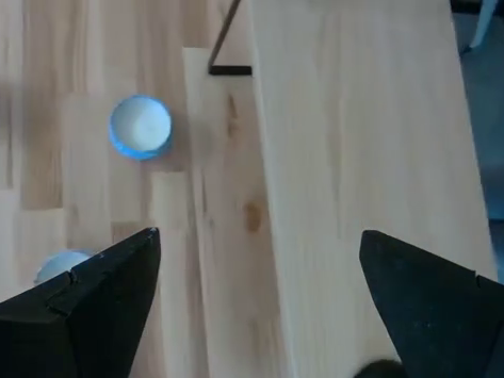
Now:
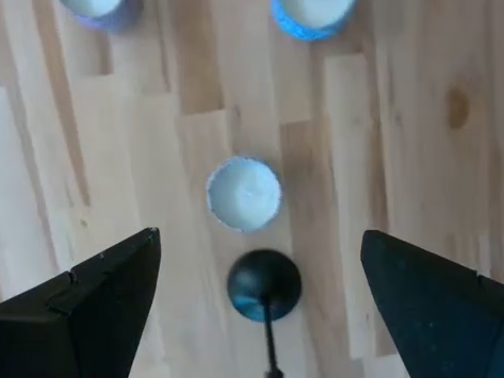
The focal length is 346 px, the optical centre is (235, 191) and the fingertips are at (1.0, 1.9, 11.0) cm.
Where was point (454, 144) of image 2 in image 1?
[252, 244]
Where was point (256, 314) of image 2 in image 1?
out of view
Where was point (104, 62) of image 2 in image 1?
out of view
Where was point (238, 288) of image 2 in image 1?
out of view
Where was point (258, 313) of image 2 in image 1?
out of view
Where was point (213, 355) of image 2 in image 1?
out of view
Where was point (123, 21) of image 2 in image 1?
out of view
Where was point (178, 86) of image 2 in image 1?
[20, 185]
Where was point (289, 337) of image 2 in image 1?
out of view
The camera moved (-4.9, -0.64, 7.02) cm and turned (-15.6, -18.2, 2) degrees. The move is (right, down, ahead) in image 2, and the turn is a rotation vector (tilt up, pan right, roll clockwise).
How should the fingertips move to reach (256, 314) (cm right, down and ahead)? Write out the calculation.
Match in image 1: out of view, so can't triangulate
Depth ≈ 31.1 cm
Right of the camera = (x − centre x) × depth / focal length = (256 − 235) × 31.1 / 346 = 1.9 cm
Down from the camera = (y − centre y) × depth / focal length = (314 − 191) × 31.1 / 346 = 11.1 cm
Offset = (right, down, depth) − fingertips = (1.9, 11.1, 31.1) − (1.0, 1.9, 11.0) = (0.9, 9.2, 20.1) cm
Between the fingers? no
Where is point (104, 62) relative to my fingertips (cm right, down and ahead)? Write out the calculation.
Match in image 1: out of view, so can't triangulate
Depth ≈ 30.2 cm
Right of the camera ≈ -11.5 cm
Down from the camera ≈ -11.4 cm
Offset = (right, down, depth) − fingertips = (-11.5, -11.4, 30.2) − (1.0, 1.9, 11.0) = (-12.5, -13.3, 19.2) cm
Between the fingers? no
